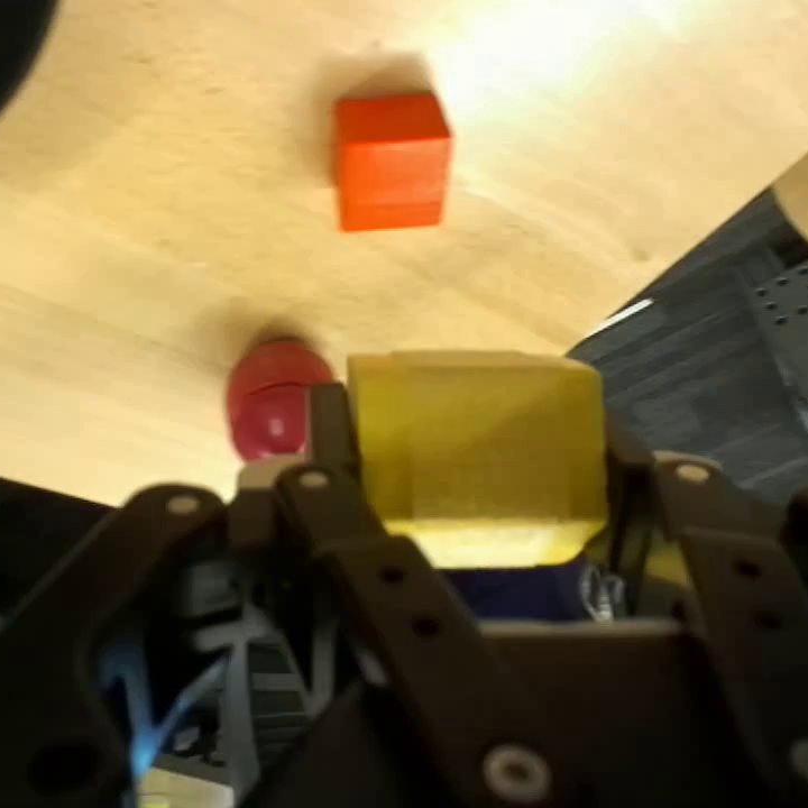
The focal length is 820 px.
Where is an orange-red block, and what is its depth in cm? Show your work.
Position in the image: (395, 138)
Opposite edges: (389, 97), (399, 226)
Size in pixels = sqrt((399 - 389)^2 + (226 - 97)^2) = 129 px
Physical size ≈ 4.4 cm
Depth = focal length * physical size / size in pixels = 820 * 4.4 / 129 = 28.0 cm
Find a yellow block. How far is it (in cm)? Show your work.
Position in the image: (479, 422)
Opposite edges: (364, 460), (604, 460)
Size in pixels = 604 - 364 = 240 px
Physical size ≈ 4.1 cm
Depth = focal length * physical size / size in pixels = 820 * 4.1 / 240 = 14.0 cm
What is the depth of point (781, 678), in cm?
7.7
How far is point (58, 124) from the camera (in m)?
0.280
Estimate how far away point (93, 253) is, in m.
0.323
